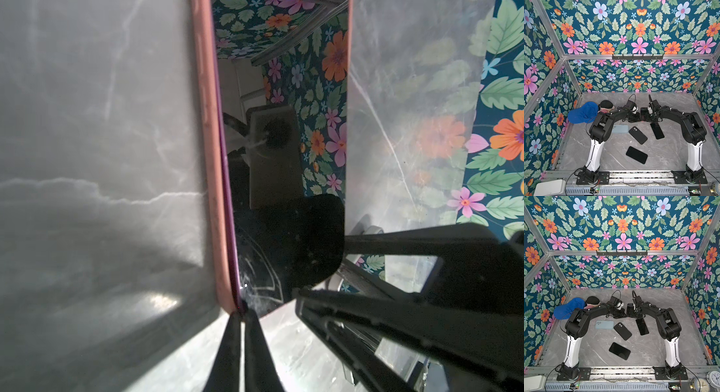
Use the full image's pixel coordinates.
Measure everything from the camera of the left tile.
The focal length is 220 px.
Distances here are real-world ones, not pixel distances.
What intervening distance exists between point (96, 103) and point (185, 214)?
4.2 cm

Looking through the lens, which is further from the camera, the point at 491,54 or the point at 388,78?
the point at 491,54

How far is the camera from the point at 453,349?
71 mm

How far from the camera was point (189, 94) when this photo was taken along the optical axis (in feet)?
0.245

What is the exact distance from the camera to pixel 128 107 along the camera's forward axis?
63mm

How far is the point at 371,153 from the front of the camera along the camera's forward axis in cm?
17.8

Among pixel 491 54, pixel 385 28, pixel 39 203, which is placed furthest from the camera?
pixel 491 54

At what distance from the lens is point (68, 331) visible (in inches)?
2.38

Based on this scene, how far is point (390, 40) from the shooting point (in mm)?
168

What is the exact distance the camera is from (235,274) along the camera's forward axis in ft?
0.288

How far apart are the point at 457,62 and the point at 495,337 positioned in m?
0.343

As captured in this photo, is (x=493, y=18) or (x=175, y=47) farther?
(x=493, y=18)

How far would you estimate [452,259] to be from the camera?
0.374 ft

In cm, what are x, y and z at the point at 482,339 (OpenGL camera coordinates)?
(6.5, -4.0, -7.1)

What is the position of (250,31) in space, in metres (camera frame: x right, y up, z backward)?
(-0.005, 0.062, -0.088)

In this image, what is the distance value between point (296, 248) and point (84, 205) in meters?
0.093

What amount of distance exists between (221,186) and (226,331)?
0.049 meters
